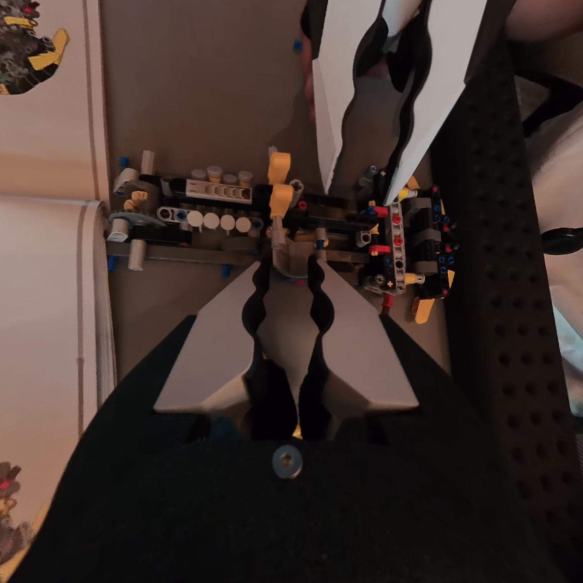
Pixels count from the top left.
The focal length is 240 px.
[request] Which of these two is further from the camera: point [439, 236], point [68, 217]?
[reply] Point [439, 236]
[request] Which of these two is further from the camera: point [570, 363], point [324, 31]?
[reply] Point [570, 363]
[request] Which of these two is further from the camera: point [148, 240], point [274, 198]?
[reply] Point [148, 240]
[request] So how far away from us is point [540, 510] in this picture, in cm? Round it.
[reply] 17 centimetres
